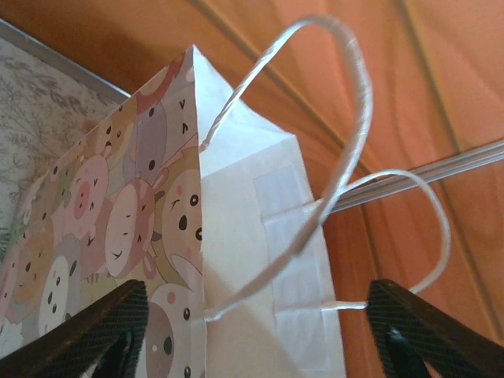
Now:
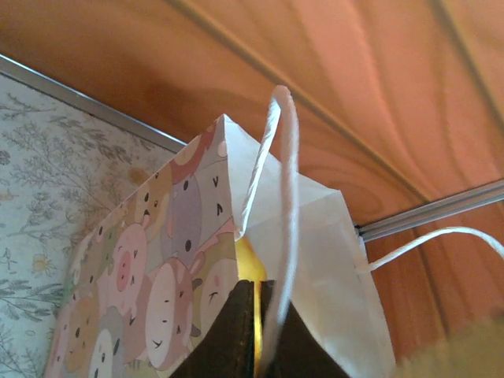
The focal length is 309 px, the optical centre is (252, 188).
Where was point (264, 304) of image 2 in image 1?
on the gripper
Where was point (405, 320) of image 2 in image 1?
[349, 288]
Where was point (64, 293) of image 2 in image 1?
[12, 236]
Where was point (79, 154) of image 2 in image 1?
[28, 99]
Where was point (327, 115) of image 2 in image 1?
[287, 85]
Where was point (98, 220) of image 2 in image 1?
[51, 165]
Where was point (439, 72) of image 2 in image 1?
[391, 50]
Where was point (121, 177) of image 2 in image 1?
[75, 128]
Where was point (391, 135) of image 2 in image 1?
[345, 111]
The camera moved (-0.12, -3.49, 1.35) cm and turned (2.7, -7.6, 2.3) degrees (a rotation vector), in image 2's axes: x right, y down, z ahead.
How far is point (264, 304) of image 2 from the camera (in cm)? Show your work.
Same point in image 1: it moves with the camera, so can't triangulate
Estimated depth ≈ 7.7 cm
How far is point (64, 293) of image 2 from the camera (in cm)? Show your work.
Same point in image 1: (12, 236)
Lens distortion: small
Corrected for the turn = (12, 236) rotated by (-2.7, 7.6, -2.3) degrees = (72, 254)
Shift in y = 254 - 293 = -39 px
Pixels from centre = 254 - 188 = 66 px
Depth = (focal length × move down - pixels from centre × move ahead) / shift = (309 × (-3.49) - 66 × 1.35) / (-39) = (-1078.41 - 89.1) / (-39) = -1167.51 / (-39) = 29.9 cm
